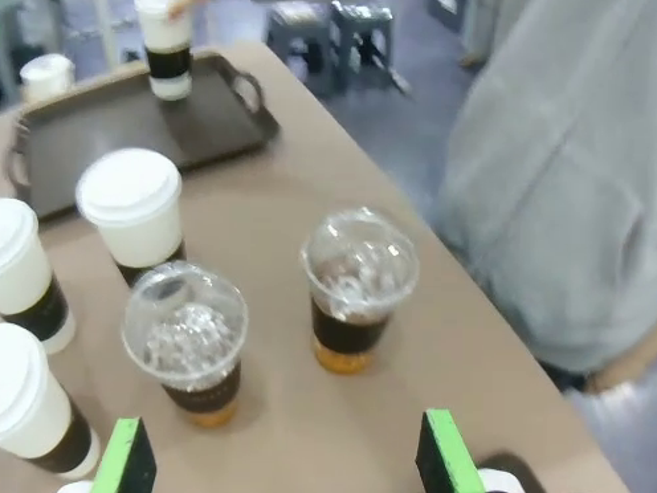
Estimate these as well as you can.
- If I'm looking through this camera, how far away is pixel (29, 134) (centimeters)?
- 67.2 centimetres
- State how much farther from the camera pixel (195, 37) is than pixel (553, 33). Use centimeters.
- 232.3 centimetres
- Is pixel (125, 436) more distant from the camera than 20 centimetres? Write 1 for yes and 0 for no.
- 0
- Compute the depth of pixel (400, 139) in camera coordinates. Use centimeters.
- 218.7 centimetres
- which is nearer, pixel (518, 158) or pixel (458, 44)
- Pixel (518, 158)
